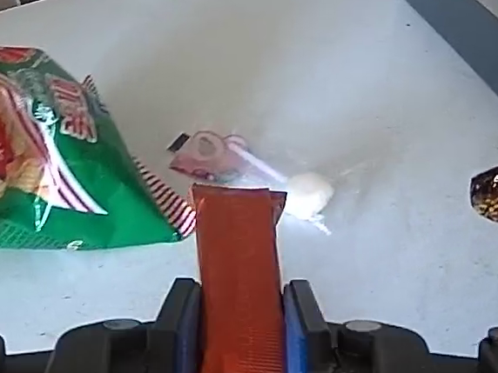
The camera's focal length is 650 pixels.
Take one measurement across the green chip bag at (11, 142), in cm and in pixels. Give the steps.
Actual size ≈ 7.9 cm
Opposite edges: (6, 248), (16, 47)
Apparent size = sqrt((16 - 6)^2 + (248 - 47)^2) = 201 px
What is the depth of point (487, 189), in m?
0.152
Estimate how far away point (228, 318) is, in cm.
14.4
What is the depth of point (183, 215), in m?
0.265
